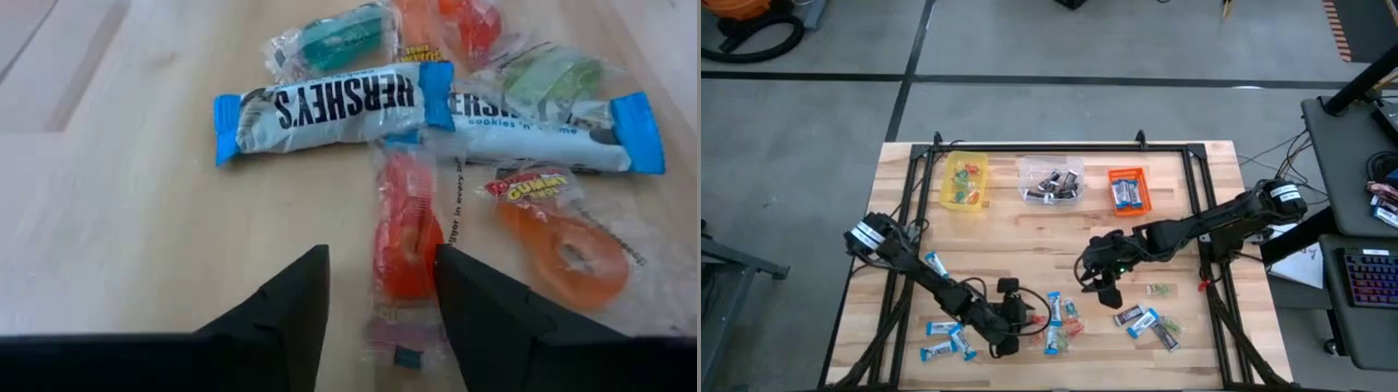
I'd like the distance from the camera to the spot at pixel column 109, row 124. Answer in mm. A rough figure will do. Answer: 148 mm.
Which one is closer up, the spot at pixel column 594, row 279 or the spot at pixel column 17, row 144? Answer: The spot at pixel column 594, row 279.
I need to know if the spot at pixel column 97, row 375 is closer than 69 mm to the camera. Reply YES or NO. Answer: YES.
Estimate how far from the lens the spot at pixel column 336, row 307 is. Answer in mm. A rough figure will do. Answer: 108 mm.
Distance from the spot at pixel column 336, row 307 to the spot at pixel column 623, row 121? Answer in mm. A rough figure will do. Answer: 120 mm.
From the camera, how far is the spot at pixel column 496, row 301? Answer in mm. A rough figure will do. Answer: 70 mm.
